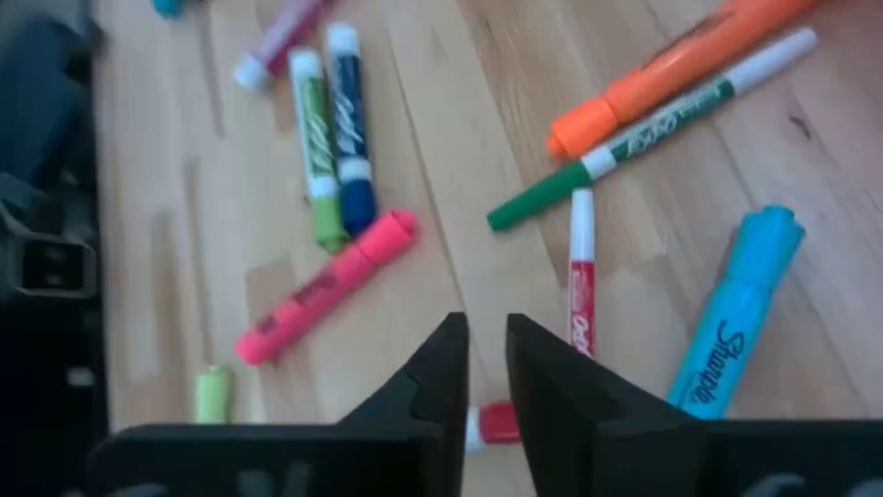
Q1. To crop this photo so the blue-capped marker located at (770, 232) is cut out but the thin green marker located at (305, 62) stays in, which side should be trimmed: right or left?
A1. right

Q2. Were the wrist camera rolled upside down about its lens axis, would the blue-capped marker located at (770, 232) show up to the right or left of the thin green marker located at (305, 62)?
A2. left

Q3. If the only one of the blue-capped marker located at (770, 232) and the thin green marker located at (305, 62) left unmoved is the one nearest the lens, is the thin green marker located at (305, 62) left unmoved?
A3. no

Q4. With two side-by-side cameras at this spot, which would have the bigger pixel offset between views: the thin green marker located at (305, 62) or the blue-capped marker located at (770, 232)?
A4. the blue-capped marker

